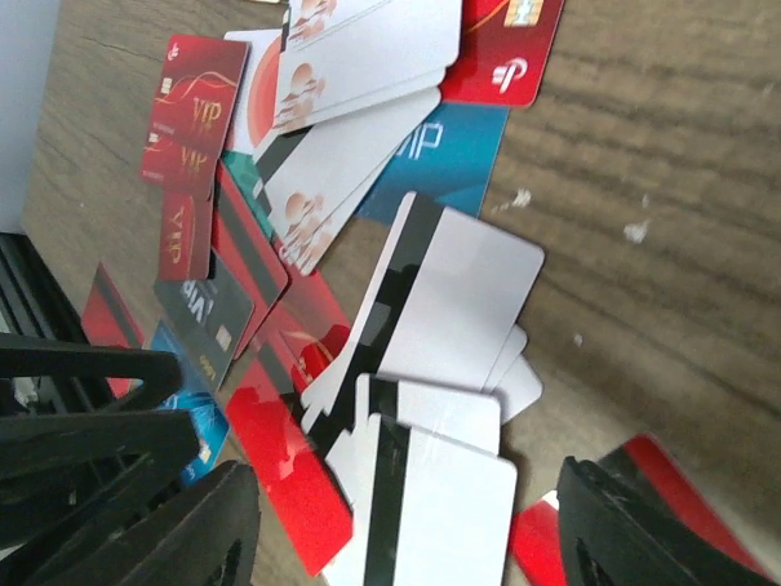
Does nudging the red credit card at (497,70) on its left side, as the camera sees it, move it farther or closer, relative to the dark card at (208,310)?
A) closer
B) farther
B
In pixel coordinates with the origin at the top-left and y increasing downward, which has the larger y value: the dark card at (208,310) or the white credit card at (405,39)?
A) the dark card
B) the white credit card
A
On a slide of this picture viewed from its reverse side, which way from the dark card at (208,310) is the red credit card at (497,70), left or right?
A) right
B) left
B
